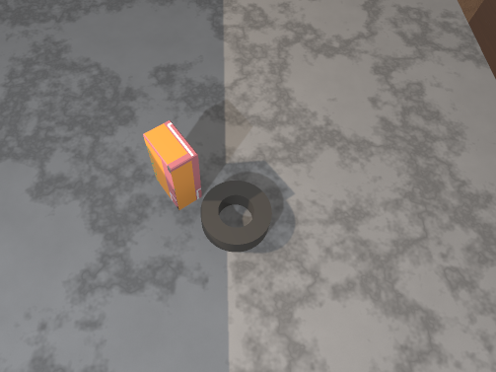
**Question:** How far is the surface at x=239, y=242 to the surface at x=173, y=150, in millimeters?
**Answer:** 93 mm.

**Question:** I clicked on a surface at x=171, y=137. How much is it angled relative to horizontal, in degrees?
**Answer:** 0 degrees.

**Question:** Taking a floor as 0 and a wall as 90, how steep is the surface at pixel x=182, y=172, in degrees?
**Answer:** 90 degrees.

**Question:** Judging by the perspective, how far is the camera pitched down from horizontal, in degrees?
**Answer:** 60 degrees.

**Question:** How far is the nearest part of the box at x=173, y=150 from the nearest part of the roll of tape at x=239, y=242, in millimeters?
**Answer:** 8 mm.

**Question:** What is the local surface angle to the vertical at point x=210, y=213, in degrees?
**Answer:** 90 degrees.

